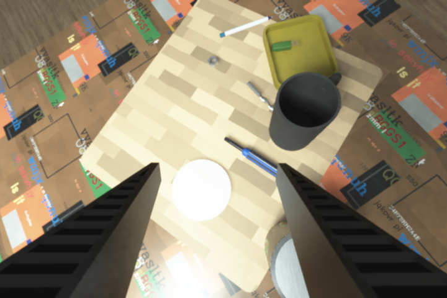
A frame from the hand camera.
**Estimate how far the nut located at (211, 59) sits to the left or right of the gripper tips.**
Left by 1.3 centimetres.

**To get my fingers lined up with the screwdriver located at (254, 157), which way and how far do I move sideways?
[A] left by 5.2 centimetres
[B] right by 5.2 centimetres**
[B]

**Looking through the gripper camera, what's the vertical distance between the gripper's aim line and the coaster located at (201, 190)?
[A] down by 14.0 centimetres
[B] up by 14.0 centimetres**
[A]

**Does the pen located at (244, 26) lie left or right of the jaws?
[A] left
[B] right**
[B]

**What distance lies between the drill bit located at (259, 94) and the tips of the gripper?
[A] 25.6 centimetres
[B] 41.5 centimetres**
[A]

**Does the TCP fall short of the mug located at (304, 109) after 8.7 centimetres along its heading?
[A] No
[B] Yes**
[B]

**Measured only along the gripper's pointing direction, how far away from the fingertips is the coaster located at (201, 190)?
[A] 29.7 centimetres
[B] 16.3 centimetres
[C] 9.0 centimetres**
[B]

